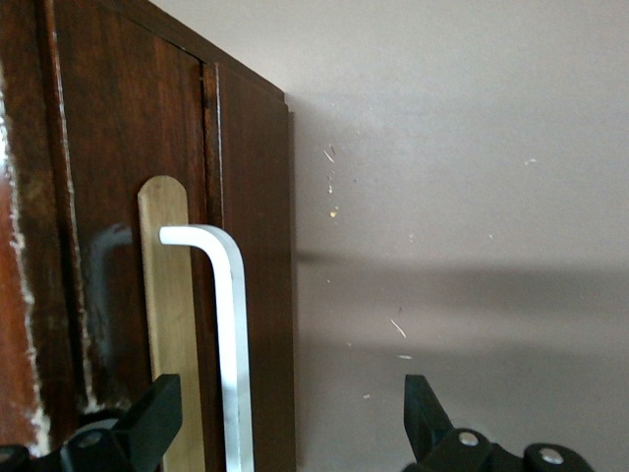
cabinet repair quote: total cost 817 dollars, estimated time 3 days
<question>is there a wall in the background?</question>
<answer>yes, there is</answer>
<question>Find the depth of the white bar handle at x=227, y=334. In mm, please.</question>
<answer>155 millimetres</answer>
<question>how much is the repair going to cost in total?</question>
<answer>817 dollars</answer>
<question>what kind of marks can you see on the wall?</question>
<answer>it has small scattered scuffs, chips and specks on it.</answer>
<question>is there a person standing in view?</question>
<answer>no, there's nobody in the photo.</answer>
